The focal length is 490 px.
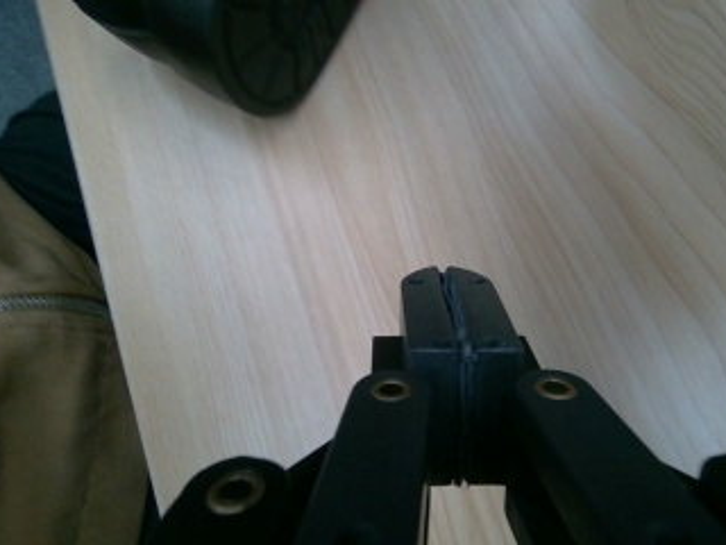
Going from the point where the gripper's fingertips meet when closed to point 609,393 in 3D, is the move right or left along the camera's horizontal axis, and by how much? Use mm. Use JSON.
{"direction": "right", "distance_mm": 76}

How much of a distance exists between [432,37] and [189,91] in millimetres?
116

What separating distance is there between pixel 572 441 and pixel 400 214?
157 mm

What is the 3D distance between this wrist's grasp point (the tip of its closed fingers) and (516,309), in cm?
9.2

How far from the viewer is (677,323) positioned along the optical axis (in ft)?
0.588

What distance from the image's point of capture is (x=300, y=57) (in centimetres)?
21.2

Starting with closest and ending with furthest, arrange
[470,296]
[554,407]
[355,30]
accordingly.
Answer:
[554,407] < [470,296] < [355,30]

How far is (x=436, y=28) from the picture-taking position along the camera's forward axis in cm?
22.1

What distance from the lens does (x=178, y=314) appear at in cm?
21.9

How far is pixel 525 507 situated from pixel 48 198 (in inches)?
13.04

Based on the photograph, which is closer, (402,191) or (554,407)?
(554,407)

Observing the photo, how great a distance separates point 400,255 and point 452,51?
9.6cm

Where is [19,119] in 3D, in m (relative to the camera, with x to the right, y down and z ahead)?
(-0.238, -0.107, 0.360)

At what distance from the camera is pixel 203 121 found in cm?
23.4

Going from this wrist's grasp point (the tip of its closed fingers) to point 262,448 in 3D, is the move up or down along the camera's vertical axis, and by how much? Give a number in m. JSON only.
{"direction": "down", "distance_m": 0.064}

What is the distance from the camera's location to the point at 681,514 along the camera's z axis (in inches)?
1.85

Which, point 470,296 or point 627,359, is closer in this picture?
point 470,296

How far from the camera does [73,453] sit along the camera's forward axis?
23.6cm

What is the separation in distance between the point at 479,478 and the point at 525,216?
139 millimetres

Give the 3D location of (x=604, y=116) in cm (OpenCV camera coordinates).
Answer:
(10.1, -6.5, 19.9)

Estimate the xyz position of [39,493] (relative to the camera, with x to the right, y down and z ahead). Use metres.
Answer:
(-0.142, 0.098, 0.228)

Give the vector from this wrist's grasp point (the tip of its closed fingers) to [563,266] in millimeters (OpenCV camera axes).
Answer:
(63, -9, 80)

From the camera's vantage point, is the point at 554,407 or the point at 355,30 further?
the point at 355,30

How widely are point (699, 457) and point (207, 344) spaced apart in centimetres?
19.7

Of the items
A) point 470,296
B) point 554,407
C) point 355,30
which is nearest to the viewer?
point 554,407

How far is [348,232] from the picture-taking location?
8.32 inches

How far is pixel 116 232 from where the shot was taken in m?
0.231
